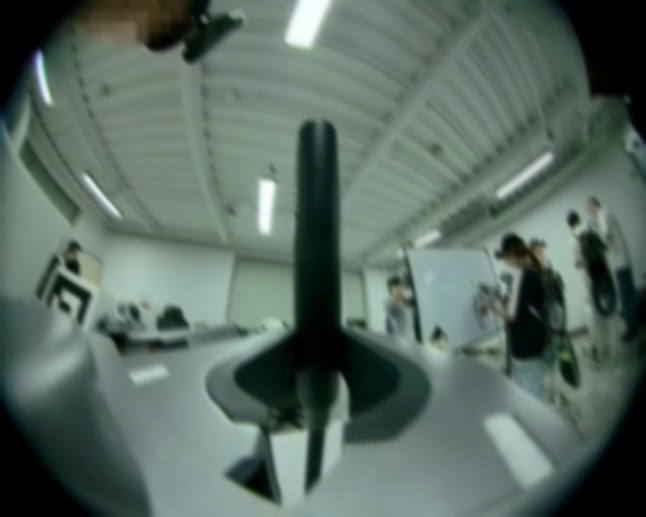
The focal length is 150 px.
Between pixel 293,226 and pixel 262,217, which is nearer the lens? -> pixel 262,217
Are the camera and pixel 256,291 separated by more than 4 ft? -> Yes
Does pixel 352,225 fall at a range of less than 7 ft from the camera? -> No
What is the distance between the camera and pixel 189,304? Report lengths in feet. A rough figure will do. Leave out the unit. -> 8
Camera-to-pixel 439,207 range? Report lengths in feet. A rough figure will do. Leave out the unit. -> 7
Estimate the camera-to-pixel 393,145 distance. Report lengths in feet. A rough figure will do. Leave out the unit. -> 5
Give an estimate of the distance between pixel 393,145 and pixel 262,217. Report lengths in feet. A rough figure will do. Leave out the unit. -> 6
